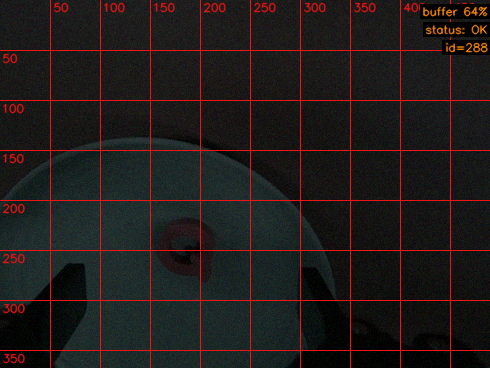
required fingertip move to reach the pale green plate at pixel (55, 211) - Left: 8 cm, up: 2 cm, forward: 4 cm
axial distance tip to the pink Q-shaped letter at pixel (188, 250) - 5 cm
